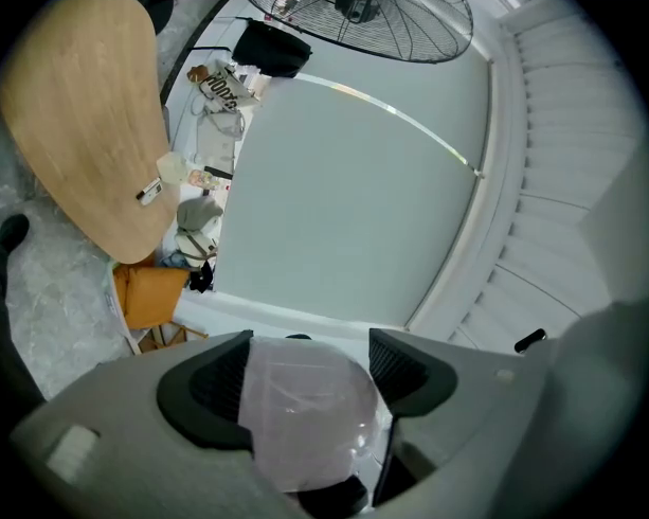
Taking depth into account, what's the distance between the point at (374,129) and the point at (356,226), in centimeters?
72.2 cm
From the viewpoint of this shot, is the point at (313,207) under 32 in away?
No
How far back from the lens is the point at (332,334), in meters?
1.241 m
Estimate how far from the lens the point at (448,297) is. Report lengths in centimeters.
128.2 cm
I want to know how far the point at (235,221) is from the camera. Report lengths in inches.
39.1 in
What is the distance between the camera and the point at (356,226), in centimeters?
112.5 cm
